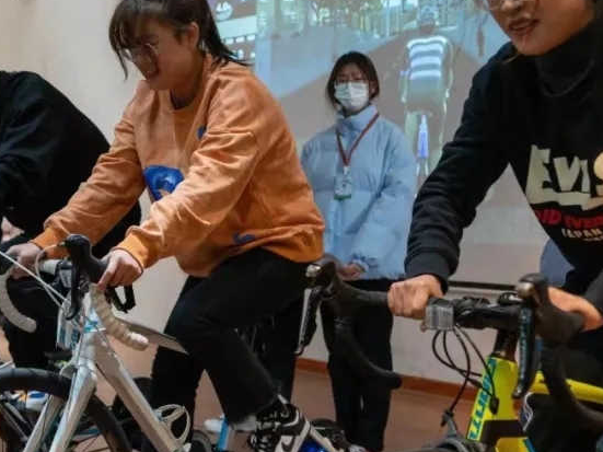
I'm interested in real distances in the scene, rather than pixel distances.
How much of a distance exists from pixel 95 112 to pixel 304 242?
5.09 m

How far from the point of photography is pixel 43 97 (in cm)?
251

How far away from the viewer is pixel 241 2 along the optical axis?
5.87m

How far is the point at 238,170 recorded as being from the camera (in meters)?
1.85

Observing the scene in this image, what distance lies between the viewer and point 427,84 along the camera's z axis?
15.8 ft

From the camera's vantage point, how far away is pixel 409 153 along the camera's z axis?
3.66m

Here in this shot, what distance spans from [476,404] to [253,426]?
2.68 ft

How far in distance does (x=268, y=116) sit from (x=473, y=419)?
3.03 feet

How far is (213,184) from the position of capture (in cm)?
180

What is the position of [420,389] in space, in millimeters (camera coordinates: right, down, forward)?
(642, 884, 4841)

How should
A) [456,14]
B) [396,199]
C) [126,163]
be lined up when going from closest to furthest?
[126,163] → [396,199] → [456,14]

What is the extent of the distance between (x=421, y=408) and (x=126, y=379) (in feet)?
9.39

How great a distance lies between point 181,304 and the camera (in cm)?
193

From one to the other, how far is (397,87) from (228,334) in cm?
327

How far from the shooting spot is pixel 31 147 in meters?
2.44

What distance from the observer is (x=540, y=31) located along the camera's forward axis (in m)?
1.43

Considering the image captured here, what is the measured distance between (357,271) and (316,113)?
2.23 meters

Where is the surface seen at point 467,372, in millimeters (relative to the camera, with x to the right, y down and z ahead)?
(235, 209, 1275)

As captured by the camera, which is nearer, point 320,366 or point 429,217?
point 429,217

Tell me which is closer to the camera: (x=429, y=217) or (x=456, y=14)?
(x=429, y=217)

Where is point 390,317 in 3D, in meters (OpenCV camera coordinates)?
(0.31, 0.33, 3.18)

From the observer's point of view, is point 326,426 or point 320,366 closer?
point 326,426

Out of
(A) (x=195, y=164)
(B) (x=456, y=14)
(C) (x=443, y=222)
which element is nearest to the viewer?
(C) (x=443, y=222)
